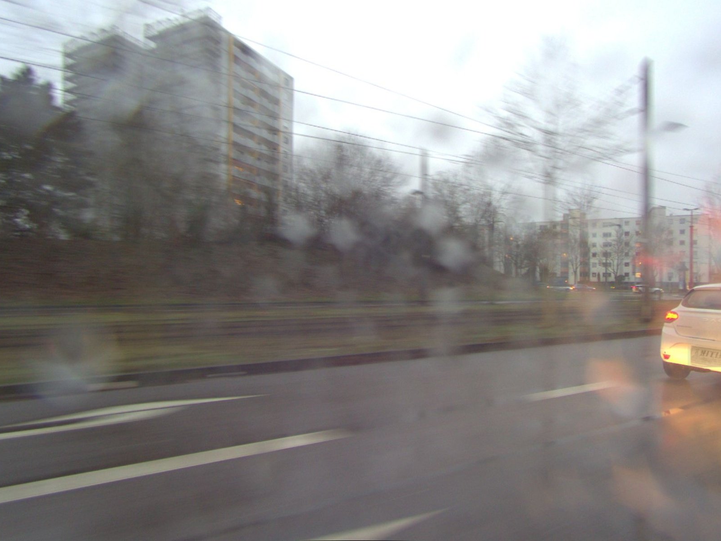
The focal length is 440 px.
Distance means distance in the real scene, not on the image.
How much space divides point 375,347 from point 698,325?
186 inches

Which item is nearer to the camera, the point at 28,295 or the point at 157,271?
the point at 28,295

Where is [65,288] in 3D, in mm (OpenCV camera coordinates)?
(-16499, 970, 24783)

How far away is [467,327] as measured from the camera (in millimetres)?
10460

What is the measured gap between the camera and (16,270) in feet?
82.5

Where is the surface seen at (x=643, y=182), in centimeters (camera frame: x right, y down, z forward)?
(919, -273, 1446)

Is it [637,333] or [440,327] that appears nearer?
[637,333]

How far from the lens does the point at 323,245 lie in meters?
42.6

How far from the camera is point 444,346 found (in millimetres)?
8775

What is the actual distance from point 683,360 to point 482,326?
5.40m

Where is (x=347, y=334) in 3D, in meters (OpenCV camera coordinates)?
(-0.26, 1.17, 8.39)

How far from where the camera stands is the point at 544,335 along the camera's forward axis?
10.4 m

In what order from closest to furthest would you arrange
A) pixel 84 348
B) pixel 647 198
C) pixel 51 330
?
pixel 84 348 → pixel 51 330 → pixel 647 198

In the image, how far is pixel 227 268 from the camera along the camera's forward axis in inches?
1281

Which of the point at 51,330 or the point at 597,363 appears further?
the point at 51,330

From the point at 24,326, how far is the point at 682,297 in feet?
39.6

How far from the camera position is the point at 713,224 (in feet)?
58.8

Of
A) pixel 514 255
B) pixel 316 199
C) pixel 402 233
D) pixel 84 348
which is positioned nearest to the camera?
pixel 84 348

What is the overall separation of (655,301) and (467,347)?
11.2ft

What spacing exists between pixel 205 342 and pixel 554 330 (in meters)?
8.03

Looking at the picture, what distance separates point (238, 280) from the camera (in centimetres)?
3057

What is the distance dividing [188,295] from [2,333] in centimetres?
1887

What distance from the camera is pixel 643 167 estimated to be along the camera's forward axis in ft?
47.8
